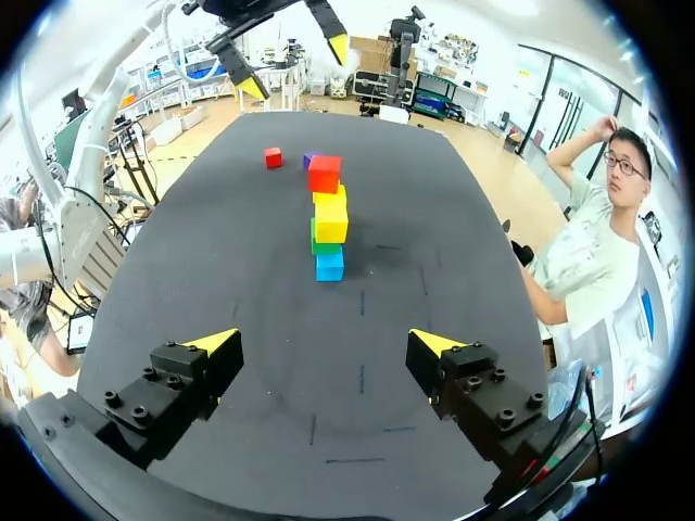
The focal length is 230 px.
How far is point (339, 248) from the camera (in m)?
0.254
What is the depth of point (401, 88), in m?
1.874
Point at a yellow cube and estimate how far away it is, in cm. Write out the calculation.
Location: (331, 214)
Opposite edges: (331, 202), (331, 242)
Apparent size = 242 - 202 = 40 px
True size ≈ 4.0 cm
Depth = focal length * true size / apparent size = 230 * 4.0 / 40 = 23.0 cm
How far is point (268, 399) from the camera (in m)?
0.185
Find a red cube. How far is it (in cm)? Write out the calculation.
Location: (324, 168)
Opposite edges: (308, 173), (339, 175)
Apparent size = sqrt((339 - 308)^2 + (175 - 173)^2) = 31 px
True size ≈ 3.0 cm
Depth = focal length * true size / apparent size = 230 * 3.0 / 31 = 22.3 cm
